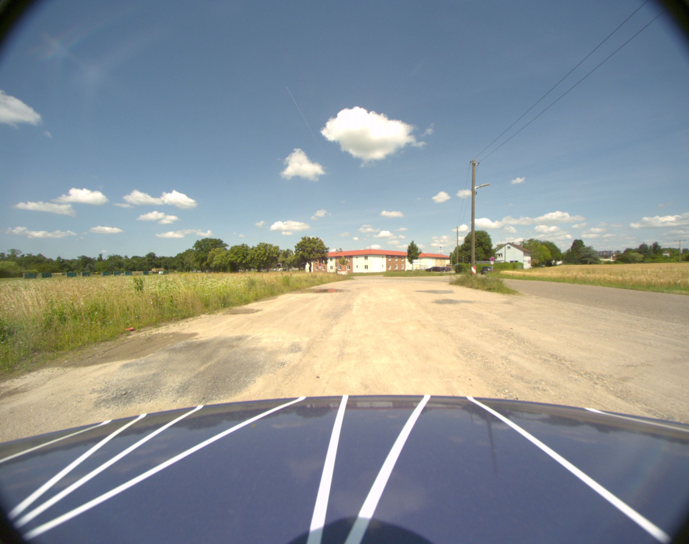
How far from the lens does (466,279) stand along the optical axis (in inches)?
627

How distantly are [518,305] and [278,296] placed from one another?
469 inches

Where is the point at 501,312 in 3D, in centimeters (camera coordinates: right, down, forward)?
(519, 126, 804)

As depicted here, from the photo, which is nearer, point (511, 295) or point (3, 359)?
point (3, 359)

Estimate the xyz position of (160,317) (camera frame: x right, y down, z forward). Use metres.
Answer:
(-5.57, 1.29, 7.29)

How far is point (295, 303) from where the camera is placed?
1175 centimetres

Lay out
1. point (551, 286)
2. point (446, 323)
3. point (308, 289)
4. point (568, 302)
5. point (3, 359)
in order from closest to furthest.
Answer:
point (3, 359)
point (446, 323)
point (568, 302)
point (551, 286)
point (308, 289)

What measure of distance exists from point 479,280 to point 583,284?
661cm

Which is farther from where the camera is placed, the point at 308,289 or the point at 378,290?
the point at 308,289

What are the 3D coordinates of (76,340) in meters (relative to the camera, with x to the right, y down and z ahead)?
(-5.92, 1.45, 5.31)

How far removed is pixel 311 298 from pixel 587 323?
11.2 meters

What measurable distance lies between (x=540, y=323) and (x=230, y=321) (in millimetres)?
9077

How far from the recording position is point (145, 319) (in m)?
6.92

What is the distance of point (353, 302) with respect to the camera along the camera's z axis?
11.7 meters

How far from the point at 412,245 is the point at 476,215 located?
29.0 meters

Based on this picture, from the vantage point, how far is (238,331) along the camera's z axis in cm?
654

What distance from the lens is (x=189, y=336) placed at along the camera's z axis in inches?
246

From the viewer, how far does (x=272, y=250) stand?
7757cm

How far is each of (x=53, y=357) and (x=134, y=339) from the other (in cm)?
133

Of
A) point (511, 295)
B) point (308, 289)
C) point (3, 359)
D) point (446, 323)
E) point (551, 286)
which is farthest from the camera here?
point (308, 289)

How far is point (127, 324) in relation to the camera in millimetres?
6465

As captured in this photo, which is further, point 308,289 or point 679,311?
point 308,289

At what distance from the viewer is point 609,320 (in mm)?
6529
